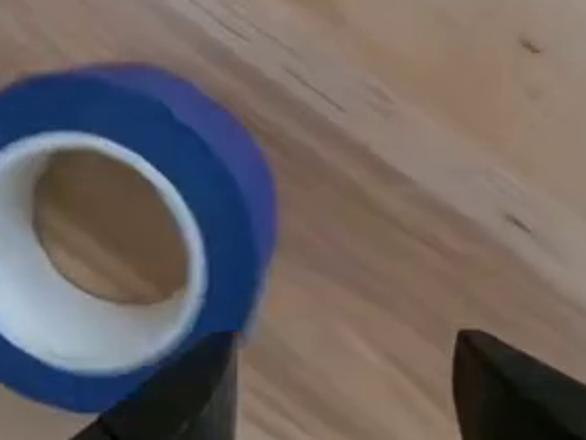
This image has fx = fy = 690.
<question>Give me the depth of the roll at (92, 235).</question>
<answer>approx. 5.5 inches</answer>
<question>Give me the depth of pixel (383, 210).</question>
<answer>approx. 5.2 inches</answer>
<question>Give me the depth of pixel (568, 371).</question>
<answer>approx. 5.5 inches</answer>
<question>Give me the depth of pixel (72, 242).</question>
<answer>approx. 5.5 inches</answer>
